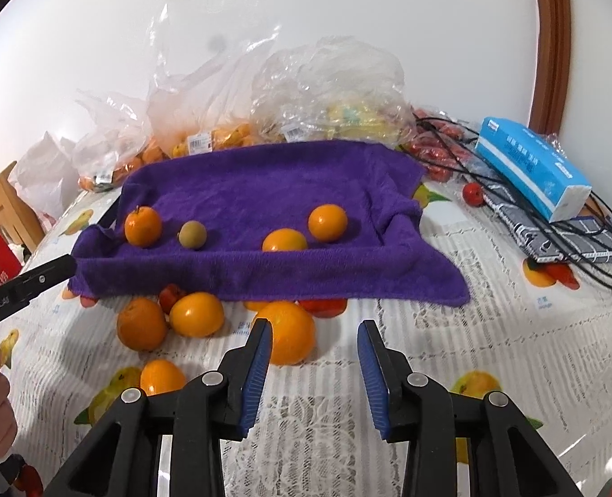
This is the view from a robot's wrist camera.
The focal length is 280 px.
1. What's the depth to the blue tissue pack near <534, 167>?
22.2 cm
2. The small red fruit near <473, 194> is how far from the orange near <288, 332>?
25.0 cm
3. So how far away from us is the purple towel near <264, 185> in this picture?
32.6 cm
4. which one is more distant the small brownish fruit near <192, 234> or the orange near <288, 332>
The small brownish fruit
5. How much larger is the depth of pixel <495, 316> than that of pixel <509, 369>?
3.3 cm
